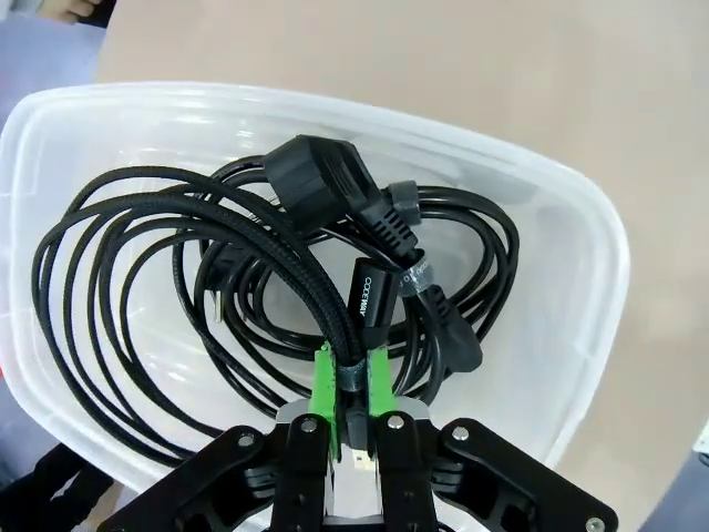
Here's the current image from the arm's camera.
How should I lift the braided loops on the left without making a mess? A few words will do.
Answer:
Hold the bundled part, lift slowly
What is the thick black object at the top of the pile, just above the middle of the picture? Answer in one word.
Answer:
Plug
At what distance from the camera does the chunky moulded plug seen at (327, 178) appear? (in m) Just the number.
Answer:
0.145
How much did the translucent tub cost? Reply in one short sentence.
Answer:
I can't tell its price from the photo.
